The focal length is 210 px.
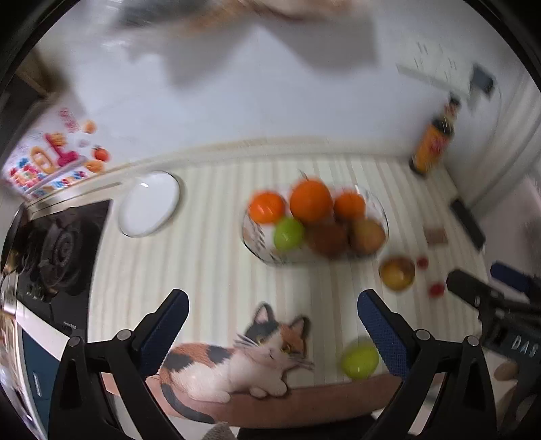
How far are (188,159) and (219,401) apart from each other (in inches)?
20.26

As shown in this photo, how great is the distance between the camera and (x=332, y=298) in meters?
0.33

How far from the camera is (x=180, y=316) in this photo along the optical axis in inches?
3.62

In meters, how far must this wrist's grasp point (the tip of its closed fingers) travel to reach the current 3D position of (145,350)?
0.09

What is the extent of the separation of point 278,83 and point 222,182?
9.67 inches

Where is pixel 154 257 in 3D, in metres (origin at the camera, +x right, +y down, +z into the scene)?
(-0.243, 0.057, 0.376)

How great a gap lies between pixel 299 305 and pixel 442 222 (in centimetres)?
39.6

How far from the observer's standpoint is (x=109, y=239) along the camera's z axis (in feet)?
1.31

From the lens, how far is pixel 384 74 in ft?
0.89

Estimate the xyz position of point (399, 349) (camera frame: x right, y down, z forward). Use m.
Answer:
(0.050, 0.047, 0.060)

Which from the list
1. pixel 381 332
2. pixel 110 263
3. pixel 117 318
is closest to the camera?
pixel 381 332

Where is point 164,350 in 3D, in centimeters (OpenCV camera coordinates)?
(-4.8, 5.3, 7.2)

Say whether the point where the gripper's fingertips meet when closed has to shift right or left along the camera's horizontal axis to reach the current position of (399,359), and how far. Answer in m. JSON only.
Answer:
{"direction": "right", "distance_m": 0.050}

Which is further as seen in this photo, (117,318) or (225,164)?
(225,164)

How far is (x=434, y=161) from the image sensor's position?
37.5cm

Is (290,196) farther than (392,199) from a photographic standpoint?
No

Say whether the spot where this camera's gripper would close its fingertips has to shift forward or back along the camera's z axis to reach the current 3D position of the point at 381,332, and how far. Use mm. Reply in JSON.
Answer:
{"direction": "back", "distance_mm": 54}

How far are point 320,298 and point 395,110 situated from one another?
0.42 meters

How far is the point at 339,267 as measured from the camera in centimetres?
35.0

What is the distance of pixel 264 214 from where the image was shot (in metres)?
0.35

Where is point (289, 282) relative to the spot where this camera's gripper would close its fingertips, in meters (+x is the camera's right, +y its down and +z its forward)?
(0.030, 0.055, 0.214)

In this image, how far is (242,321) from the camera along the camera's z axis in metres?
0.32

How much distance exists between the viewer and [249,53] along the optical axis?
0.828ft

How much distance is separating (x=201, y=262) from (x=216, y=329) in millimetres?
125

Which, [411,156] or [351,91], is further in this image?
[411,156]

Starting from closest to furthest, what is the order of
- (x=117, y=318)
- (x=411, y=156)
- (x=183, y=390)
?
(x=183, y=390) → (x=117, y=318) → (x=411, y=156)

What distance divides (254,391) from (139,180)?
0.53 meters
